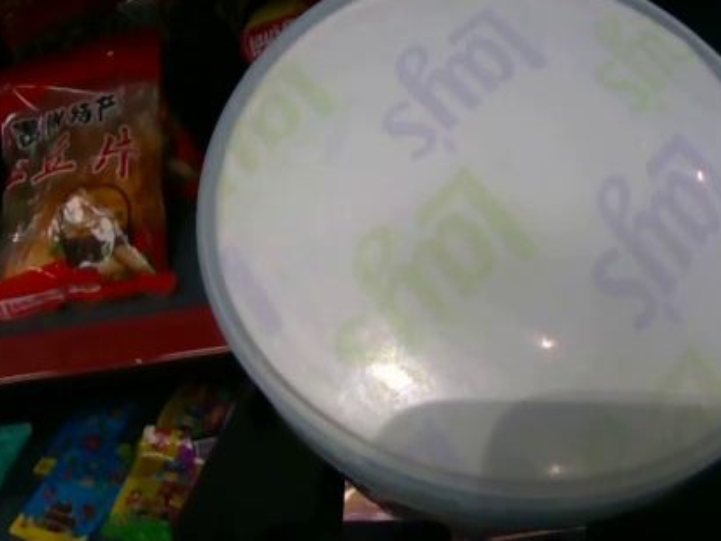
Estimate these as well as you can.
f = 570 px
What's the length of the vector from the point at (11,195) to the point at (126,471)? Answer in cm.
48.5 cm
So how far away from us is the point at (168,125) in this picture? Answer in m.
0.612 m
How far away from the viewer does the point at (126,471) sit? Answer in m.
0.868 m
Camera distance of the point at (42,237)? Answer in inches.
20.4 in
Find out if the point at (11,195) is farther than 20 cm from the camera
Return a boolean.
True
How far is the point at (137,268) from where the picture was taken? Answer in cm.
49.5 cm
